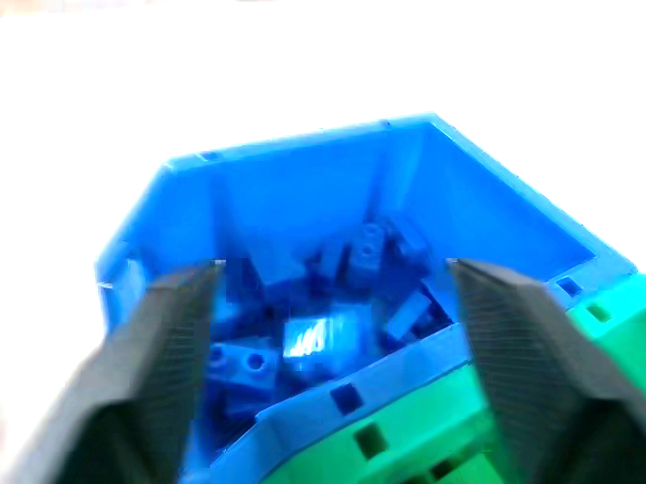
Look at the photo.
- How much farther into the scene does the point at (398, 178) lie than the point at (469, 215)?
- Just about 30 mm.
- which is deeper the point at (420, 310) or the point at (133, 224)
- I think the point at (420, 310).
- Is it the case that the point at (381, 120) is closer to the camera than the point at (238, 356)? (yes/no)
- No
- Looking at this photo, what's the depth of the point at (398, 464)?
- 102 mm from the camera.
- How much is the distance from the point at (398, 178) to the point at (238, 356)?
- 129 mm
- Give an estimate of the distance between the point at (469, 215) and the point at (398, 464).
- Somewhere around 129 mm.
